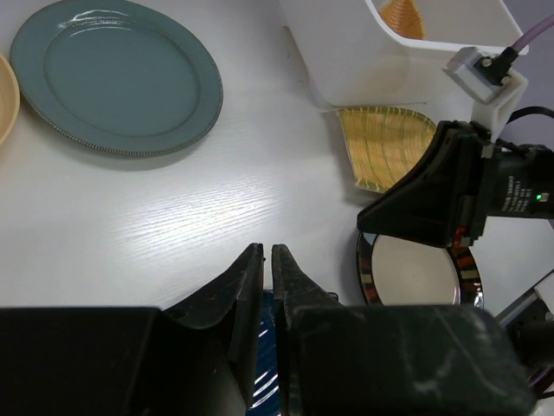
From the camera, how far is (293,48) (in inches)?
21.36

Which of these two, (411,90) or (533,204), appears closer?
(533,204)

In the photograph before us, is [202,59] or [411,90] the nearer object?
[202,59]

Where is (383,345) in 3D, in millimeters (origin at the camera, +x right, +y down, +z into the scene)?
(10, 12, 31)

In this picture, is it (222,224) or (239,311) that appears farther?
(222,224)

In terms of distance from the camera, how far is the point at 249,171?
1.399 ft

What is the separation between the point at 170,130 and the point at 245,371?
1.126 ft

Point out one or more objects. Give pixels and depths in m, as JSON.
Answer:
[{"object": "black-rimmed plate", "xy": [415, 269], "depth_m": 0.472}, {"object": "yellow leaf", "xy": [385, 144], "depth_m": 0.541}]

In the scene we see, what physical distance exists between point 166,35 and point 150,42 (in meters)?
0.024

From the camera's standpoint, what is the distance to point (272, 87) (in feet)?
1.616

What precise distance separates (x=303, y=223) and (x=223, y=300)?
35.1 cm

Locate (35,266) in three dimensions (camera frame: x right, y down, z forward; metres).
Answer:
(-0.217, 0.048, 0.298)

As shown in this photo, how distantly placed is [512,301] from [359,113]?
1.293ft

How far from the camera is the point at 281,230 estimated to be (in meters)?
0.416

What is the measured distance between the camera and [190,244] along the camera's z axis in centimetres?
36.3

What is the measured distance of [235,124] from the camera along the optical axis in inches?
17.39

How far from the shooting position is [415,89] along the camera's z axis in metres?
0.538

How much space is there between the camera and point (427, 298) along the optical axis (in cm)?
46.1
